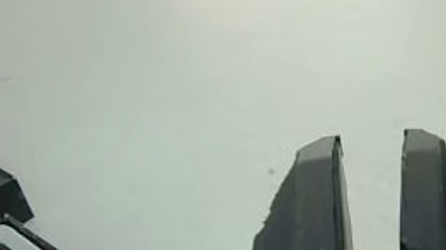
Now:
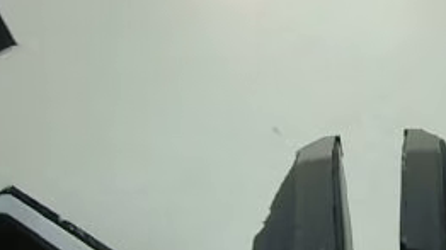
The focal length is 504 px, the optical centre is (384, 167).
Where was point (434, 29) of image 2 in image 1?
[423, 71]
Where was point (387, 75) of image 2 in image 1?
[376, 115]
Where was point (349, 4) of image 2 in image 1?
[342, 40]
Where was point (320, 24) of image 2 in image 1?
[313, 59]
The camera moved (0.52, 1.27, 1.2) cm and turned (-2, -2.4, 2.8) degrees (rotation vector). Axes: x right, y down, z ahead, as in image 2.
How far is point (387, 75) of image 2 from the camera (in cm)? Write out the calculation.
Same point in image 1: (376, 115)
Lens distortion: small
With the camera's turn undone = (376, 115) rotated by (2, 2.4, -2.8) degrees = (394, 97)
Disparity in y = 97 - 75 = 22 px
Pixels from centre = 97 - 167 = -70 px
Depth = (focal length × move down - pixels from centre × move ahead) / disparity = (504 × 1.27 - (-70) × 1.2) / 22 = (640.08 - (-84)) / 22 = 724.08 / 22 = 32.9 cm
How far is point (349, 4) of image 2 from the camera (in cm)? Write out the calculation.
Same point in image 1: (342, 40)
Lens distortion: small
With the camera's turn undone = (342, 40) rotated by (2, 2.4, -2.8) degrees = (356, 23)
Disparity in y = 23 - 4 = 19 px
Pixels from centre = 23 - 167 = -144 px
Depth = (focal length × move down - pixels from centre × move ahead) / disparity = (504 × 1.27 - (-144) × 1.2) / 19 = (640.08 - (-172.8)) / 19 = 812.88 / 19 = 42.8 cm
